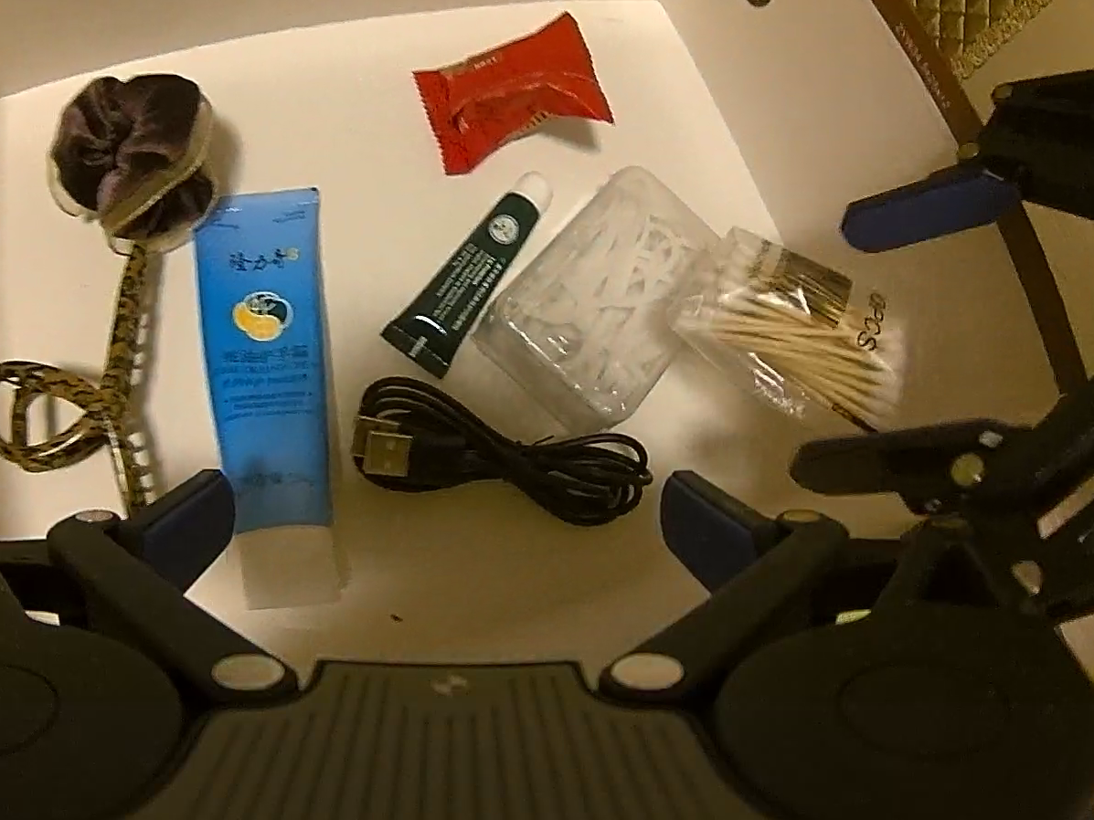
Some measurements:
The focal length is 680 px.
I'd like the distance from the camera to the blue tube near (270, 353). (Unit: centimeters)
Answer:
20.1 cm.
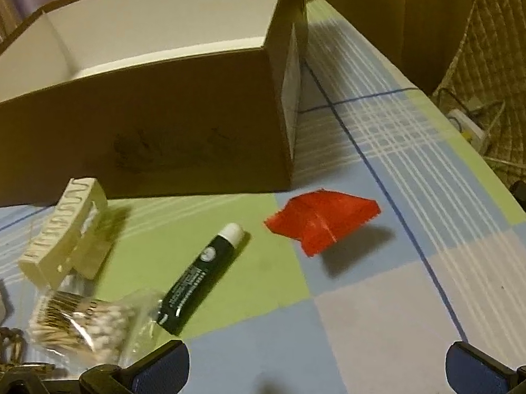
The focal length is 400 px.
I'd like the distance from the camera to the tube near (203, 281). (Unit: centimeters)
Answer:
23.3 cm.
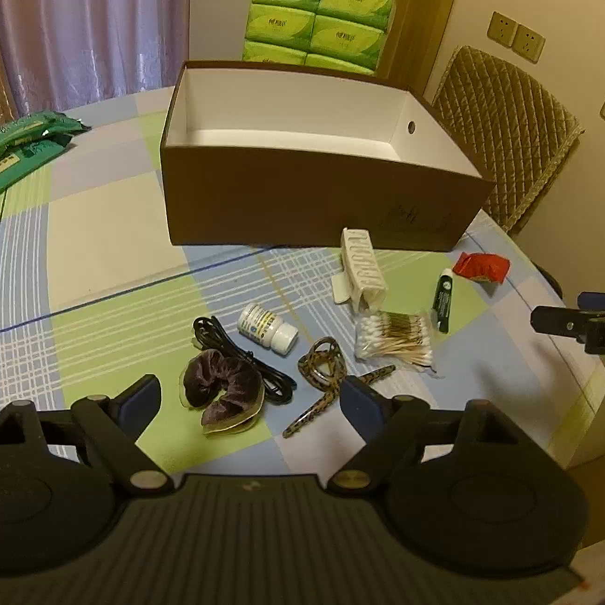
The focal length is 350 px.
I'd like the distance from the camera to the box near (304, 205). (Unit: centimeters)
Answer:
30.7 cm.
